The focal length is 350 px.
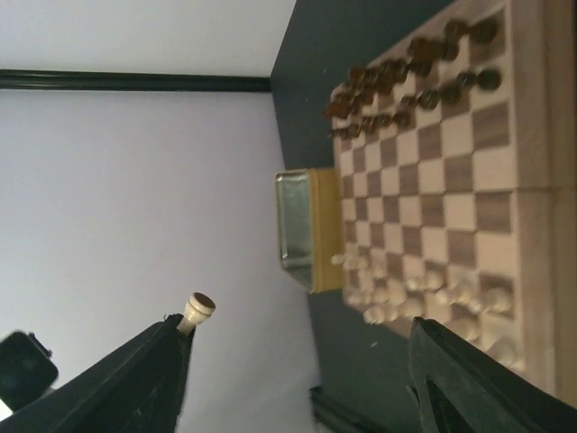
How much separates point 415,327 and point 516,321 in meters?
0.190

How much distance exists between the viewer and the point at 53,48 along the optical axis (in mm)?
683

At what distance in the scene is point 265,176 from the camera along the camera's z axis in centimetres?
84.3

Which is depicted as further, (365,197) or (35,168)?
(35,168)

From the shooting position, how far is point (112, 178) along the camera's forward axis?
75.1 cm

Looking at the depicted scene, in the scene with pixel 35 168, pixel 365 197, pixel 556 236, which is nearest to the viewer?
pixel 556 236

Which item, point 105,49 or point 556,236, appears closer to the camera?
point 556,236

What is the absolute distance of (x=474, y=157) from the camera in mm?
253

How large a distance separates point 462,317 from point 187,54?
29.24 inches

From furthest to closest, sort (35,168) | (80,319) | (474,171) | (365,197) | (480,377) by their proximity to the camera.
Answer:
1. (35,168)
2. (80,319)
3. (365,197)
4. (474,171)
5. (480,377)

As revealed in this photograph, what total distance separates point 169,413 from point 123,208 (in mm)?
727

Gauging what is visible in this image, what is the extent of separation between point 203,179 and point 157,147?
12.5 centimetres

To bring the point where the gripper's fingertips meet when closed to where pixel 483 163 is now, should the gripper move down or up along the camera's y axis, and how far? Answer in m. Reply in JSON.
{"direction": "up", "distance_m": 0.071}

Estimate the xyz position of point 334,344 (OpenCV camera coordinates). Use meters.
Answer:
(0.084, 0.216, 0.602)

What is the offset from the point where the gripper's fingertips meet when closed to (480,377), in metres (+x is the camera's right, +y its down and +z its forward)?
(0.031, -0.005, -0.034)

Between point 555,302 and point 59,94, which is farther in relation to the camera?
point 59,94

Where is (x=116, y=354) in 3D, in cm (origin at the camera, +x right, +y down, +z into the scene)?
(-3.4, 2.8, 7.2)

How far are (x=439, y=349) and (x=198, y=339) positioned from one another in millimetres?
702

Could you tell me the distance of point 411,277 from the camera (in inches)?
13.36

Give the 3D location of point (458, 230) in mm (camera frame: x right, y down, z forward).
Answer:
(136, 10, 275)

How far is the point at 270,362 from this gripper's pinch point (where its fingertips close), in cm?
69.4

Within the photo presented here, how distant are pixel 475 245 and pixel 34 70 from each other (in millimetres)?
883

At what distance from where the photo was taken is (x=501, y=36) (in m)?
0.225

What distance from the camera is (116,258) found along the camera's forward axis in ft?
2.335

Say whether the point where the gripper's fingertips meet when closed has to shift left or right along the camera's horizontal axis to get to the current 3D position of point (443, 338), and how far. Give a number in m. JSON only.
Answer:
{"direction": "right", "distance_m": 0.032}

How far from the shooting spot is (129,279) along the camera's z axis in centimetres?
70.7

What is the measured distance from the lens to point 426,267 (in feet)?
1.033
